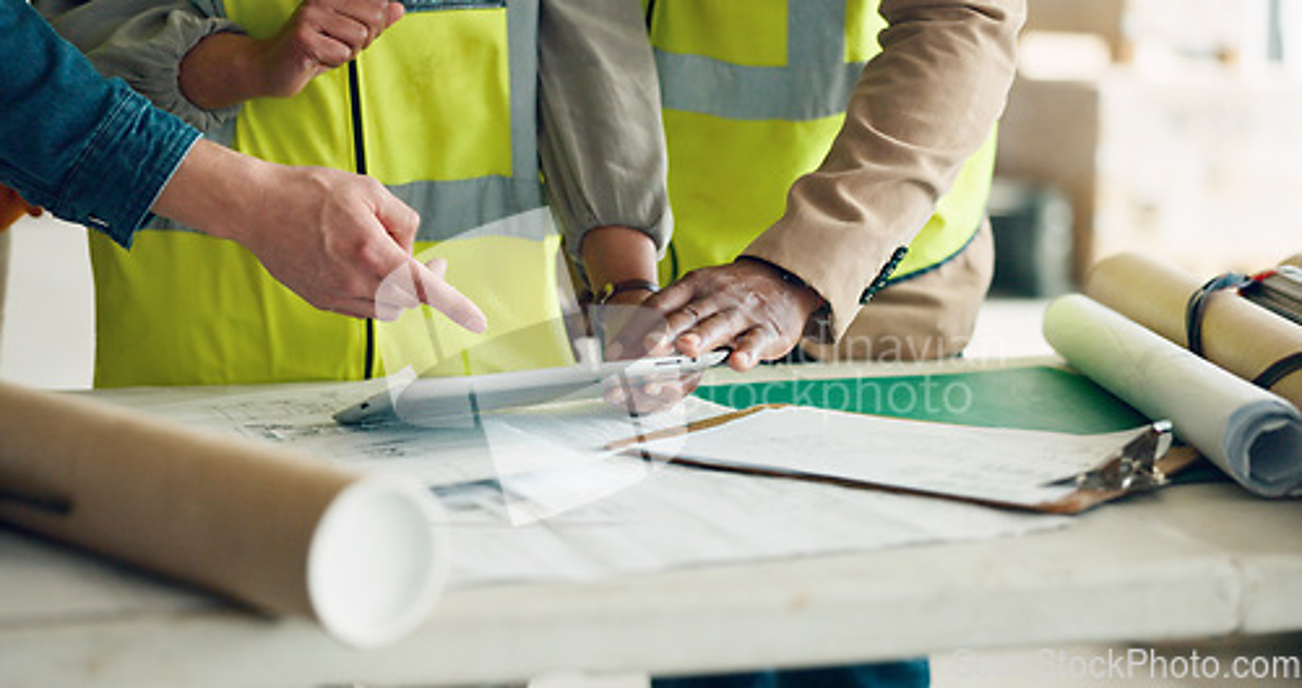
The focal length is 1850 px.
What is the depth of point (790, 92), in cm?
140.1
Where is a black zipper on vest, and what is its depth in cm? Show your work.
Pixel: (360, 170)
Edge pixels: (352, 61), (371, 376)
Size in pixels = sqrt((371 - 352)^2 + (376 - 61)^2) = 316 px
True size ≈ 22.4 cm
Depth = focal length * true size / size in pixels = 1850 * 22.4 / 316 = 131.1 cm
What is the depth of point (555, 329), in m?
1.34
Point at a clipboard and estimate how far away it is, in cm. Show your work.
Pixel: (1081, 499)
Edge pixels: (608, 446), (1186, 467)
Size in pixels = sqrt((1186 - 608)^2 + (467 - 446)^2) = 578 px
True size ≈ 30.1 cm
Depth = focal length * true size / size in pixels = 1850 * 30.1 / 578 = 96.3 cm
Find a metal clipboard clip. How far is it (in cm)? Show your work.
Pixel: (1131, 462)
Edge pixels: (1081, 488), (1170, 439)
Size in pixels = sqrt((1170 - 1081)^2 + (488 - 439)^2) = 102 px
True size ≈ 5.3 cm
Depth = focal length * true size / size in pixels = 1850 * 5.3 / 102 = 96.1 cm
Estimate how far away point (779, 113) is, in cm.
140.6
